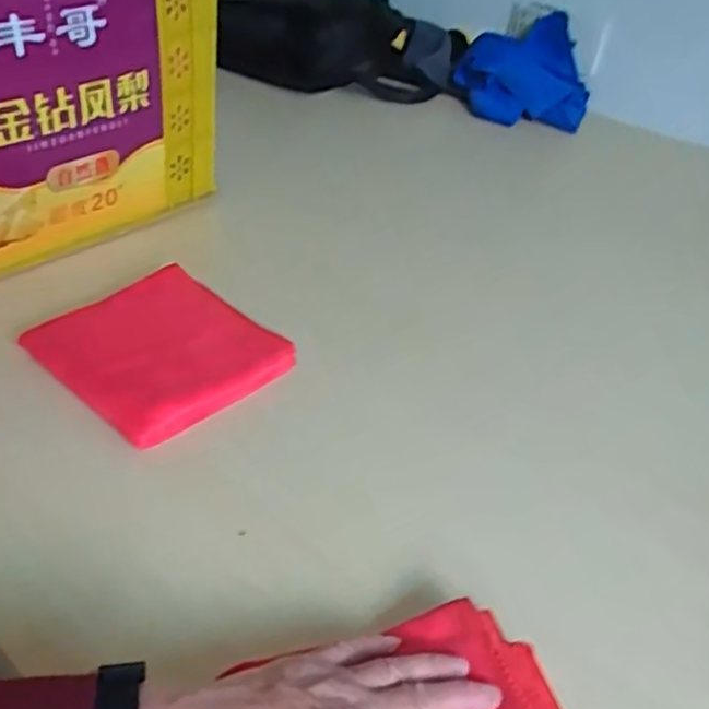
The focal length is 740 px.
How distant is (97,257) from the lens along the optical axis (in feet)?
2.724

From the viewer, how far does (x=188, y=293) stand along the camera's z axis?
69.6 centimetres

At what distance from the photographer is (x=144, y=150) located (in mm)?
828

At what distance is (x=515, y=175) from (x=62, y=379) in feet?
3.018

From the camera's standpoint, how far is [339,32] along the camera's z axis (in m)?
1.550

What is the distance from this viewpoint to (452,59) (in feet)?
4.943

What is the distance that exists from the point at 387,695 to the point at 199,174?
2.360ft

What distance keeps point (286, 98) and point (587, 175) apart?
21.56 inches

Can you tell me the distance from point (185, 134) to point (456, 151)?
606 mm

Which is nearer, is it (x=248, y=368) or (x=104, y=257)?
(x=248, y=368)

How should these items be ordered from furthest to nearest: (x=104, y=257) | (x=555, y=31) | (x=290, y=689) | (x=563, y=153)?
(x=555, y=31)
(x=563, y=153)
(x=104, y=257)
(x=290, y=689)

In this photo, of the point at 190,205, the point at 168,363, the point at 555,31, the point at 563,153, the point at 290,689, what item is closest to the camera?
the point at 290,689

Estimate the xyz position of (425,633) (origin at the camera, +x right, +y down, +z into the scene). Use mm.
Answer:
(41, 162, 434)

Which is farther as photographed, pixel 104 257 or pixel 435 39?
pixel 435 39

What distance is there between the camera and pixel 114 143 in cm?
79.2

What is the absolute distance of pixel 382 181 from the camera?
1.253 m

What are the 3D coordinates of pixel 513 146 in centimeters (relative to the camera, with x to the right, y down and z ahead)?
(28.9, -37.7, 135.2)

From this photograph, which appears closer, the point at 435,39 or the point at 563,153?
the point at 563,153

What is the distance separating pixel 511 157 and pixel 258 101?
1.508 ft

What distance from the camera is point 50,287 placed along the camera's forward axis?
796 millimetres

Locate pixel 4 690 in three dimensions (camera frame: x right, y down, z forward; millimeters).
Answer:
(-155, 149, 325)

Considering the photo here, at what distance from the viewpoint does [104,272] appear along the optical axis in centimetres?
83.9

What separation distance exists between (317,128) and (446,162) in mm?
236
